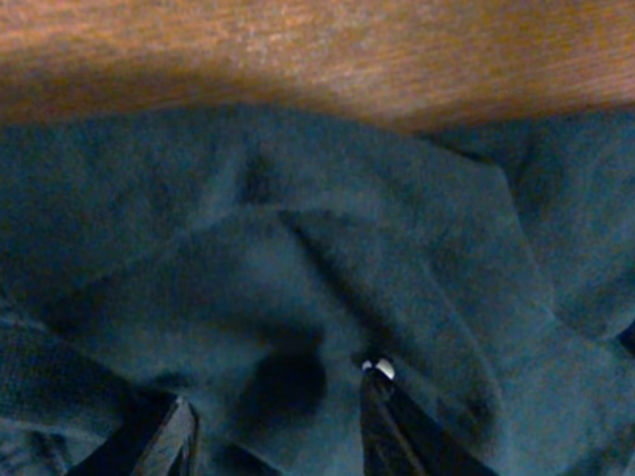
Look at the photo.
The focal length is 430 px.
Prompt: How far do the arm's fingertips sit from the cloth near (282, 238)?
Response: About 34 mm.

